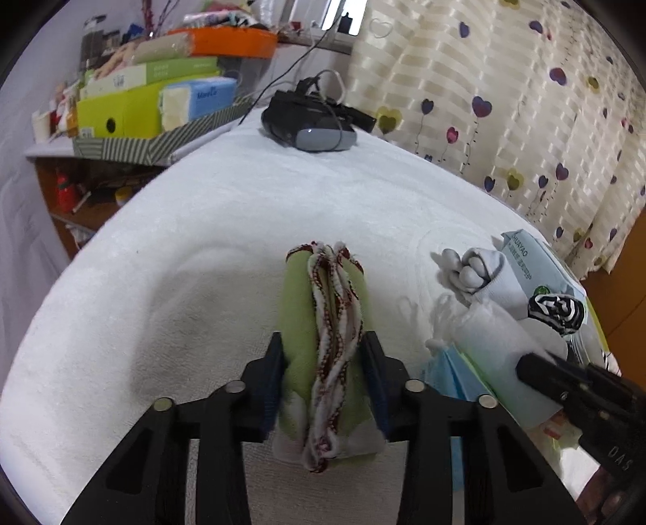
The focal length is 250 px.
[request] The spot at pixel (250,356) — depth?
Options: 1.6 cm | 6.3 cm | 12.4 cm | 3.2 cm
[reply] 12.4 cm
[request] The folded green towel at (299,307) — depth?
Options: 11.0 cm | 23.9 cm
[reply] 11.0 cm
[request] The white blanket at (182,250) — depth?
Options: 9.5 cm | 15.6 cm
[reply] 15.6 cm
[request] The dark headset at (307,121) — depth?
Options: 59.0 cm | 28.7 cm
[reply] 28.7 cm
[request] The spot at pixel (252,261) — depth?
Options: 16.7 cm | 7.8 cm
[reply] 16.7 cm
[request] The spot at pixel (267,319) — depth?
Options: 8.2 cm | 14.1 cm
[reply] 14.1 cm
